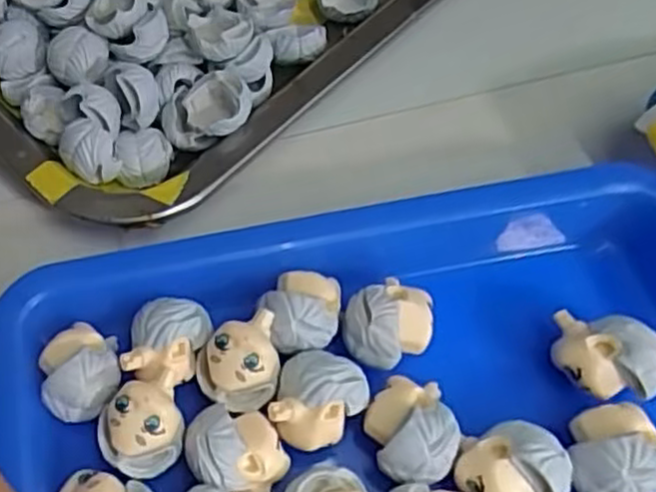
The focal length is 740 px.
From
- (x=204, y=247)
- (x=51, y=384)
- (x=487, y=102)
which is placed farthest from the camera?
(x=487, y=102)

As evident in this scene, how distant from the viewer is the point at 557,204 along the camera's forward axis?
254mm

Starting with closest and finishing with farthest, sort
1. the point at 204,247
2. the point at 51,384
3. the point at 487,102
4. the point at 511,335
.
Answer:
1. the point at 51,384
2. the point at 204,247
3. the point at 511,335
4. the point at 487,102

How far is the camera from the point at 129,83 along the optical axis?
0.240m

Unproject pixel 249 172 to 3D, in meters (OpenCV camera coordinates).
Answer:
(-0.028, -0.026, 0.256)

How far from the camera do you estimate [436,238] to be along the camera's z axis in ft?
0.813

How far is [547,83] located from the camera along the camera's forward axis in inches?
12.15

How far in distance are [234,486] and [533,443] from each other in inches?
3.07

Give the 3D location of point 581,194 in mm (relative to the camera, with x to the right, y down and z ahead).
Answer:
(76, -18, 255)

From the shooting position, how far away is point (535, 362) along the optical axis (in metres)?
0.247

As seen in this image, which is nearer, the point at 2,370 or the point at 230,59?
the point at 2,370

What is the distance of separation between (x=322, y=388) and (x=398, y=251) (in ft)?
0.185

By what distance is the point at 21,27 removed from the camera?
254mm

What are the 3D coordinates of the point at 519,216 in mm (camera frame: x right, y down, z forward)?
(57, -11, 253)

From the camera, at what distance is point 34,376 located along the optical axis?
8.18 inches

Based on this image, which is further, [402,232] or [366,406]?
[402,232]

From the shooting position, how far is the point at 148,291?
223 millimetres

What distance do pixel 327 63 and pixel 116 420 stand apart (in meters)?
0.152

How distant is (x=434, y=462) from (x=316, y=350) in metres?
0.042

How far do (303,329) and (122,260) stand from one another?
0.058 meters

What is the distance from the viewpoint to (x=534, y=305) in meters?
0.256

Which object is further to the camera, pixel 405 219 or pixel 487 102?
pixel 487 102

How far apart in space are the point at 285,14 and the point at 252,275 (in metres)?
0.122
